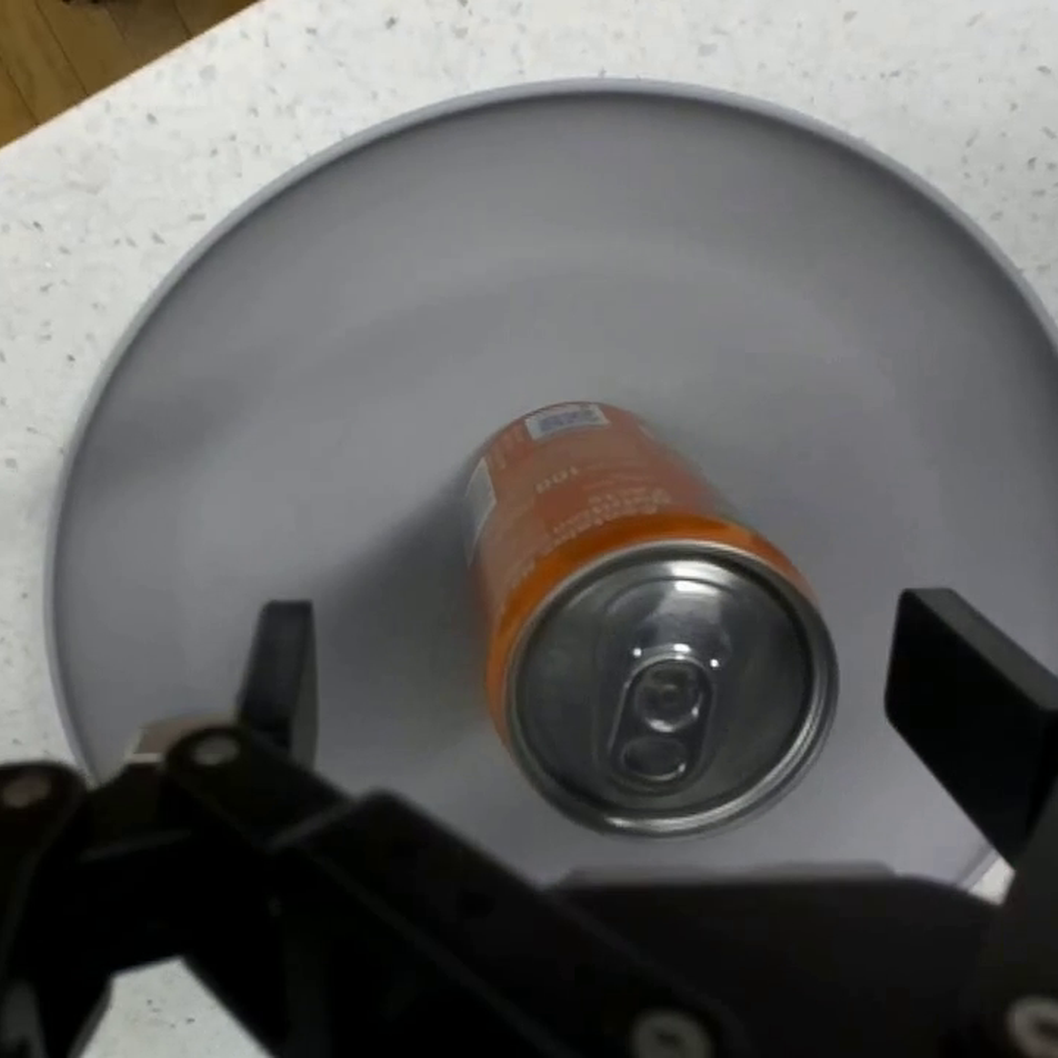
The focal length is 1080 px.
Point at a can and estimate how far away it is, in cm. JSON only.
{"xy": [663, 656], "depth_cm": 16.3}
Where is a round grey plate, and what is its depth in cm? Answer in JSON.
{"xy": [644, 247], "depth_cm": 25.1}
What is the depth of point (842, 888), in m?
0.10
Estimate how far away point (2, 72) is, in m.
1.03
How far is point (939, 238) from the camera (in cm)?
25.0
